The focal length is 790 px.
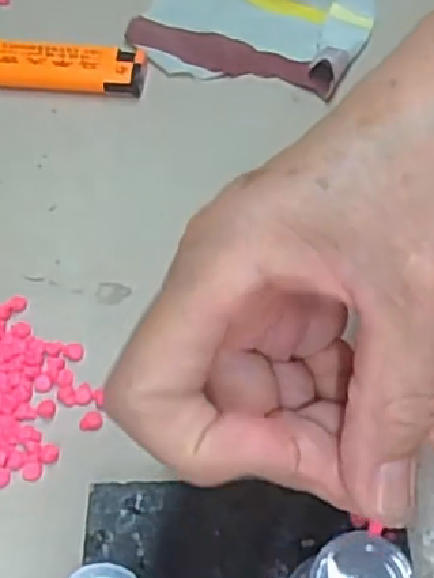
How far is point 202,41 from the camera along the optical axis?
0.397m

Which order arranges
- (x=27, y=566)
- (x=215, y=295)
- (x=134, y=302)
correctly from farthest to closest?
(x=134, y=302)
(x=27, y=566)
(x=215, y=295)

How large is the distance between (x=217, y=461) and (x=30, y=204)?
0.662 feet

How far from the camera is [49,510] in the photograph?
0.265 meters

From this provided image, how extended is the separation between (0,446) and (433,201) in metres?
0.174

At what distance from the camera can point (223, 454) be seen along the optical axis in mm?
174

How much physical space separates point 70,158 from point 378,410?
224 mm

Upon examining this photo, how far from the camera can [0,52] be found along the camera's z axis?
0.381 metres

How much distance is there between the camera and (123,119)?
371 mm

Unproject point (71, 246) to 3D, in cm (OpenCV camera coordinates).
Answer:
(-6.0, -1.8, 32.9)

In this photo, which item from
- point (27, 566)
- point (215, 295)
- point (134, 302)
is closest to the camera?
point (215, 295)

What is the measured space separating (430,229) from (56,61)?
0.834 feet

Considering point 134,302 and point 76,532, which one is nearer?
point 76,532

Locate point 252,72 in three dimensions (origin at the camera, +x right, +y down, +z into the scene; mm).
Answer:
(18, -107, 385)

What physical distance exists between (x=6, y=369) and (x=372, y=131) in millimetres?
170

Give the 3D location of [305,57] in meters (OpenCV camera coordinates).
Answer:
(0.045, -0.117, 0.393)

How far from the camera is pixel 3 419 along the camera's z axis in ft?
0.922

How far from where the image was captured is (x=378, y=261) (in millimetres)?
176

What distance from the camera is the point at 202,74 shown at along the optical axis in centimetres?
38.4

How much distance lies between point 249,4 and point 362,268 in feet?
0.922

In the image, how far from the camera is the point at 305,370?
0.214 m

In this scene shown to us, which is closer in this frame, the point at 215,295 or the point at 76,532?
the point at 215,295
